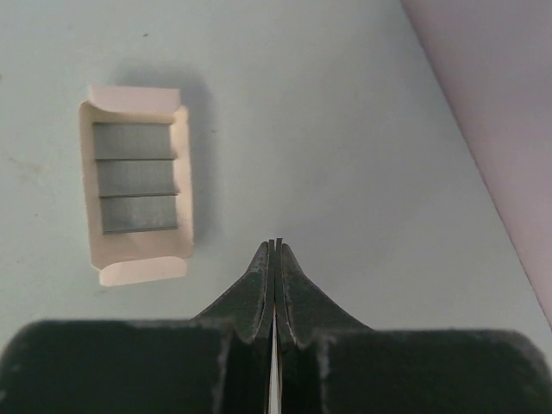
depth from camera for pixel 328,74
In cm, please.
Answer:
16.8 cm
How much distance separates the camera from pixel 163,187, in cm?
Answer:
14.2 cm
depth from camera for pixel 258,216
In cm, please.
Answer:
15.9 cm
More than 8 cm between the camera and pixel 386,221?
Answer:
yep
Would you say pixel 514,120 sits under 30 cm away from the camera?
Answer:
yep
